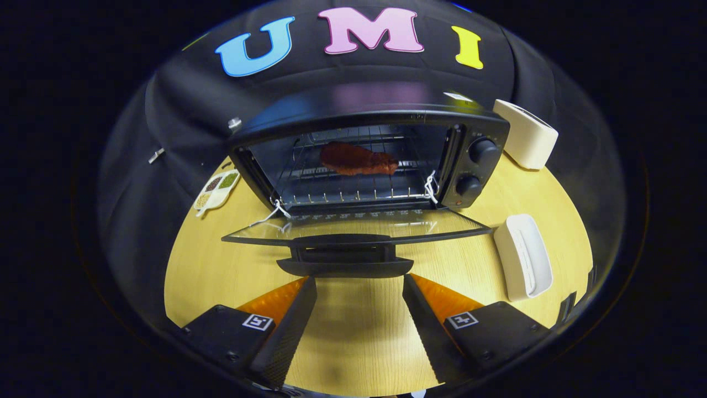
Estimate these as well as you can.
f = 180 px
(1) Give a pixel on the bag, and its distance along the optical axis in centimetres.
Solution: This photo doesn't show any bag.
